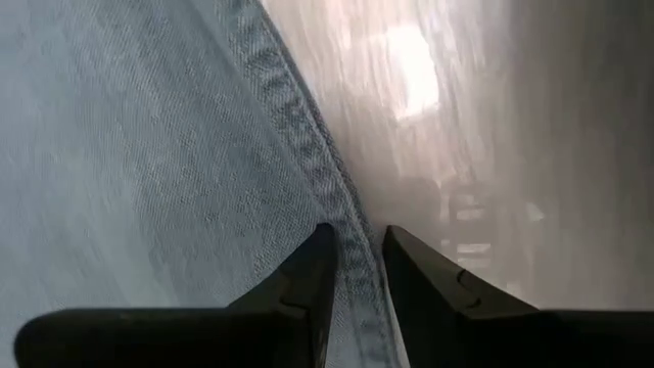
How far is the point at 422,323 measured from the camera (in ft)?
0.24

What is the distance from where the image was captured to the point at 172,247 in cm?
11.3

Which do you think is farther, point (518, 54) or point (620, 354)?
point (518, 54)

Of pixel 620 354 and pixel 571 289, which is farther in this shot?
pixel 571 289

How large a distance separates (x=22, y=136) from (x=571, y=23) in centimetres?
17.6

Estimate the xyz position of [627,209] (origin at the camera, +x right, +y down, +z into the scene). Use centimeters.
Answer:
(9.5, 0.7, 10.4)

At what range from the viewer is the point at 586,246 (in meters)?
0.11

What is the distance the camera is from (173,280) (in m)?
0.11

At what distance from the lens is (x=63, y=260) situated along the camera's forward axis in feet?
0.37

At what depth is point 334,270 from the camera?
3.61 inches

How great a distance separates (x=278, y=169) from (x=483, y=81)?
0.07m

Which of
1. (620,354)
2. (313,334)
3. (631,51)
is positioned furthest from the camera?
(631,51)

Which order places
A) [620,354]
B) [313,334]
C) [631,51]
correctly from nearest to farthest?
[620,354], [313,334], [631,51]

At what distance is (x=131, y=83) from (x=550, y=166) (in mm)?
137

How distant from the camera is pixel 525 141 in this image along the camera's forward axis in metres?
0.10

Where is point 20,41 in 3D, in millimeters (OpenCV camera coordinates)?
(-94, -44, 100)

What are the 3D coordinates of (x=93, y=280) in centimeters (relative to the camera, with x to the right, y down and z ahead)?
(-8.1, 3.3, 11.3)

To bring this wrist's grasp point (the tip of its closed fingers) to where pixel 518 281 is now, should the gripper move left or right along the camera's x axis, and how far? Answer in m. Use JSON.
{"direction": "right", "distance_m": 0.054}

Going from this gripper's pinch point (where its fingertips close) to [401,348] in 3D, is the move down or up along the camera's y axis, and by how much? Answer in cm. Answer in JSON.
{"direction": "down", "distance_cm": 3.7}

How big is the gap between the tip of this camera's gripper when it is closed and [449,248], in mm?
30

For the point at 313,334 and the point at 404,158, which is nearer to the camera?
the point at 313,334

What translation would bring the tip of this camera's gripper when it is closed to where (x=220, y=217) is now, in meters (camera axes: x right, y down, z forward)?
(-0.047, -0.008, 0.002)

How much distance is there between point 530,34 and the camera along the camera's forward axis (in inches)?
3.91

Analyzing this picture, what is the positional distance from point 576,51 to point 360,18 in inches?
2.61

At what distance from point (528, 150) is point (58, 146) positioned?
0.504ft

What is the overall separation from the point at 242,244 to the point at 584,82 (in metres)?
0.12

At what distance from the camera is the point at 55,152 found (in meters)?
0.11
